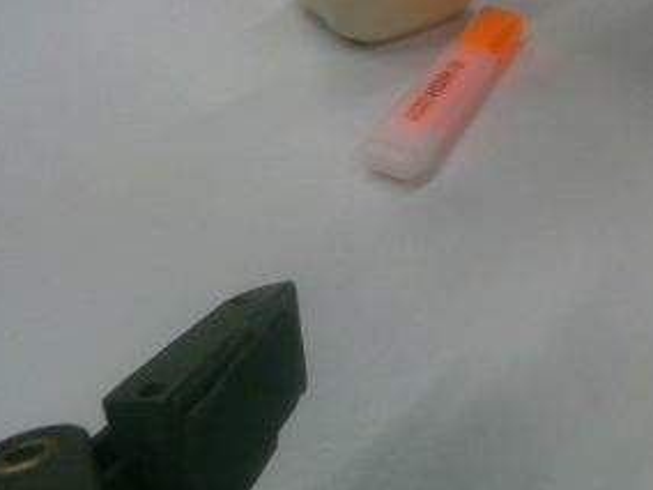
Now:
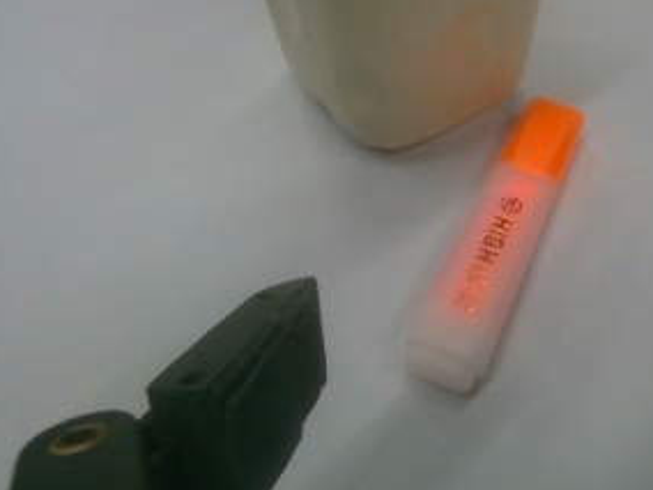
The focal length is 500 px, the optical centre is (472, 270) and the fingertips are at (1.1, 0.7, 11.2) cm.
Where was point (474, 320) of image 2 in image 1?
[419, 128]
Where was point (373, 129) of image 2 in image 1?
[350, 19]
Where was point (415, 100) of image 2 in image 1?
out of view
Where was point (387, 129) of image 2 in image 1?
[361, 19]
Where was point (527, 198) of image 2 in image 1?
[469, 62]
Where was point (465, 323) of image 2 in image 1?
[412, 128]
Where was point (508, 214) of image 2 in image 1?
[452, 70]
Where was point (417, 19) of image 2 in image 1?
out of view
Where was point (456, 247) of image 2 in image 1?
[410, 90]
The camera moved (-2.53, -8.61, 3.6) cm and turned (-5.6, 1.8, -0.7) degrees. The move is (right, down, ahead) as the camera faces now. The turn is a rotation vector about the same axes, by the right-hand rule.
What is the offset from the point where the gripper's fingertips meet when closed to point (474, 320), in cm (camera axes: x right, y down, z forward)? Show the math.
In image 1: (419, 128)
Lens distortion: small
Without the rotation = (419, 128) rotated by (5.6, -1.8, 0.7) degrees = (403, 72)
Shift in y = 72 − 320 = -248 px
Pixels from centre = 72 − 270 = -198 px
Depth = (focal length × move down − pixels from centre × move ahead) / shift = (500 × (-8.61) − (-198) × 3.6) / (-248) = (-4305 − (-712.8)) / (-248) = -3592.2 / (-248) = 14.5 cm
Right of the camera = (x − centre x) × depth / focal length = (474 − 472) × 14.5 / 500 = 0.1 cm
Down from the camera = (y − centre y) × depth / focal length = (320 − 270) × 14.5 / 500 = 1.4 cm
From the fingertips = (right, down, depth) − fingertips = (0.1, 1.4, 14.5) − (1.1, 0.7, 11.2) = (-1.0, 0.7, 3.3) cm
Between the fingers? no
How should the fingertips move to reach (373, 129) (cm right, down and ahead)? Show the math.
In image 1: (350, 19)
Lens distortion: small
Without the rotation = (350, 19) rotated by (5.6, -1.8, 0.7) degrees = (329, -50)
Shift in y = -50 − 129 = -179 px
Pixels from centre = -50 − 270 = -320 px
Depth = (focal length × move down − pixels from centre × move ahead) / shift = (500 × (-8.61) − (-320) × 3.6) / (-179) = (-4305 − (-1152)) / (-179) = -3153 / (-179) = 17.6 cm
Right of the camera = (x − centre x) × depth / focal length = (373 − 472) × 17.6 / 500 = -3.5 cm
Down from the camera = (y − centre y) × depth / focal length = (129 − 270) × 17.6 / 500 = -5.0 cm
From the fingertips = (right, down, depth) − fingertips = (-3.5, -5.0, 17.6) − (1.1, 0.7, 11.2) = (-4.6, -5.7, 6.4) cm
Between the fingers? no
